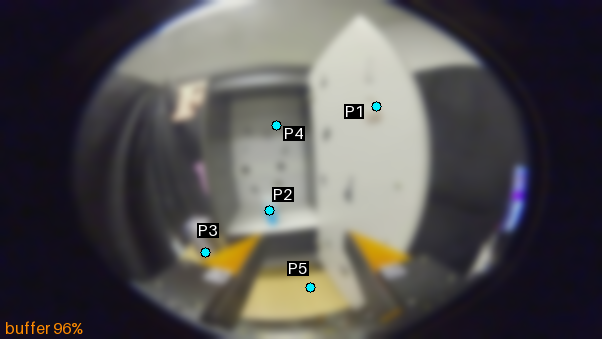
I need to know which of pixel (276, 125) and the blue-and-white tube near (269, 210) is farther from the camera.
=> Pixel (276, 125).
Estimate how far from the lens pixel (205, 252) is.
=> 57.8 cm.
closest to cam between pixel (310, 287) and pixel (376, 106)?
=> Pixel (376, 106).
